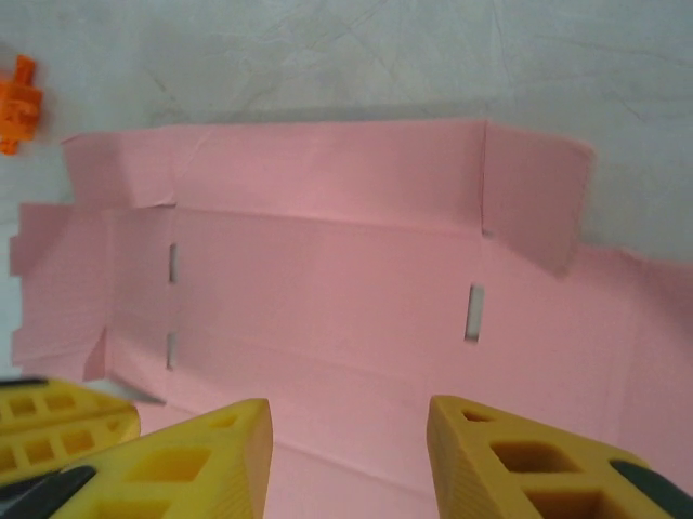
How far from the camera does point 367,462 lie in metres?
0.174

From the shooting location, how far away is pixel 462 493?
0.224 ft

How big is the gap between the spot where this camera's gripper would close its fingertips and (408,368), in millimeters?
75

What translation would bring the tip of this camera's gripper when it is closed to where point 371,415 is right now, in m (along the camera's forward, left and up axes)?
(0.079, -0.011, -0.028)

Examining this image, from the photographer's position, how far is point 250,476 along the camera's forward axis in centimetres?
7.6

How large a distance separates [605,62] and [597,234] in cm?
5.3

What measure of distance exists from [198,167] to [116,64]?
0.081 metres

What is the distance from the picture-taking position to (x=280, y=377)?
7.47 inches

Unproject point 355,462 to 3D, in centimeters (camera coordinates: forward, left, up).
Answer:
(17.6, -0.6, -8.4)

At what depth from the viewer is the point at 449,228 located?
6.07 inches

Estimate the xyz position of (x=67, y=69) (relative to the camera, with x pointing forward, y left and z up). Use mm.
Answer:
(241, 157, 110)

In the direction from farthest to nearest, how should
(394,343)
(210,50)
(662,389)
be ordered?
(210,50), (394,343), (662,389)

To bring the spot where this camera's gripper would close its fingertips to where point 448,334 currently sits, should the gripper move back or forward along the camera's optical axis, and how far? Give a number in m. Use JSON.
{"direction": "forward", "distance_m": 0.064}

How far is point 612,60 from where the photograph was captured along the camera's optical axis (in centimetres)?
13.0

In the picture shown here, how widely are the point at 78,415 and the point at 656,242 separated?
0.686ft

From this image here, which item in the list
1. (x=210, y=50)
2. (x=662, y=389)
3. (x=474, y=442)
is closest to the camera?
(x=474, y=442)

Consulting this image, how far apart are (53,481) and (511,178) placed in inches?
5.63

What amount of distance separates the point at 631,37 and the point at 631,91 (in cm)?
1.6

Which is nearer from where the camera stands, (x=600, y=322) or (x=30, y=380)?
(x=600, y=322)

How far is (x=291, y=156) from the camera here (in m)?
0.181

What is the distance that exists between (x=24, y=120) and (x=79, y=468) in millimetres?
261

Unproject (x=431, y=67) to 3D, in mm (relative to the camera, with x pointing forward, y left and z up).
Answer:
(154, -33, 70)

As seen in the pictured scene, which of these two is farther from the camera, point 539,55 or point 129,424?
point 129,424

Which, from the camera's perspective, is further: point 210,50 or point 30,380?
point 210,50

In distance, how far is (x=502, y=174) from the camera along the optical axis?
145mm

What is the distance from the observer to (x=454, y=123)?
0.151 meters

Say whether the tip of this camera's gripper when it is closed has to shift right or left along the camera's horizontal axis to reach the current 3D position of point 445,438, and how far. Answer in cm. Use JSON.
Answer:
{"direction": "right", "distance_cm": 1.8}
